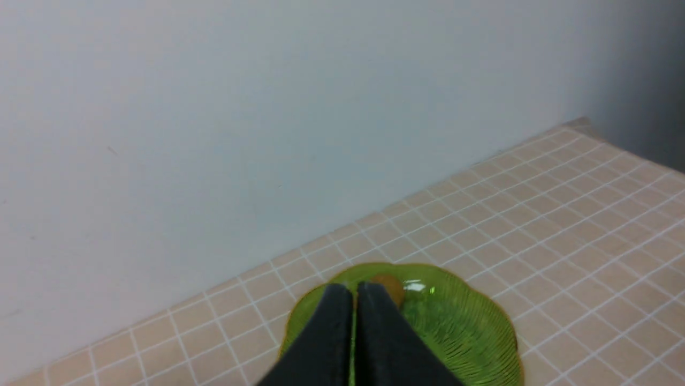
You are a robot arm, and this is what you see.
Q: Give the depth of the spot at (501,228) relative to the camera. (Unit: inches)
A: About 28.1 inches.
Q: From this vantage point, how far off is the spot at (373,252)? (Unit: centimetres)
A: About 67.9 centimetres.
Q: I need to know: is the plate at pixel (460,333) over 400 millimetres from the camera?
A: Yep.
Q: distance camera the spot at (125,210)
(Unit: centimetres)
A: About 50.8 centimetres.
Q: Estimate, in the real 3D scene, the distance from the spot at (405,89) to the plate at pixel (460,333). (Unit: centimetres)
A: About 32.3 centimetres.
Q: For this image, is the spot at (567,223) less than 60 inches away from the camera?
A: Yep.
